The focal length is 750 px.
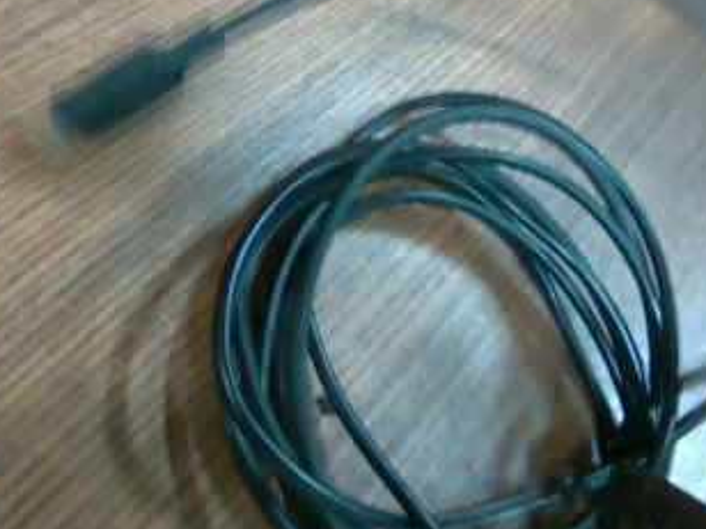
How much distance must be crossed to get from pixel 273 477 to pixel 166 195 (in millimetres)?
61

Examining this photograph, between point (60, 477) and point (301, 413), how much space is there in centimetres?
4.7

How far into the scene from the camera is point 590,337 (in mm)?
207

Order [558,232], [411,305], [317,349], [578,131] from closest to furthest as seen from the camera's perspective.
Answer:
[317,349]
[411,305]
[558,232]
[578,131]

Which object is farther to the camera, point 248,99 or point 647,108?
point 647,108

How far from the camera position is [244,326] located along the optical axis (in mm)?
150

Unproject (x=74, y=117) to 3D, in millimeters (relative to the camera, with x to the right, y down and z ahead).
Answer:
(-57, -30, 147)

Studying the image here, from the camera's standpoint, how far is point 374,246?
0.587 feet

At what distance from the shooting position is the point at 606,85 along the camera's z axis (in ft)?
0.798

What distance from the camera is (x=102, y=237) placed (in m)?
0.145

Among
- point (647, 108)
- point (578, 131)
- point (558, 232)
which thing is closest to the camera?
point (558, 232)

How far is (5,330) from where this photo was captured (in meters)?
0.131

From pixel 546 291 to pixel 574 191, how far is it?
0.097 feet

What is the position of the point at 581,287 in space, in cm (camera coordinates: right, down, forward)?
(6.1, 0.6, 20.4)

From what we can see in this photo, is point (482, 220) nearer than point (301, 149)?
No

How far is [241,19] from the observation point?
17.5cm

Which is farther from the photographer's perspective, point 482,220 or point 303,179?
point 482,220

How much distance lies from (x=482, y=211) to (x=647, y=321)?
57 millimetres

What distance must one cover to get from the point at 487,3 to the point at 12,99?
143 millimetres

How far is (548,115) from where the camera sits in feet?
0.736

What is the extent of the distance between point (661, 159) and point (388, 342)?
5.06 inches

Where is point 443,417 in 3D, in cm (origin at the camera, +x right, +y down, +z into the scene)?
(2.1, 3.6, 17.7)

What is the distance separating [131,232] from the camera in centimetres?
14.8
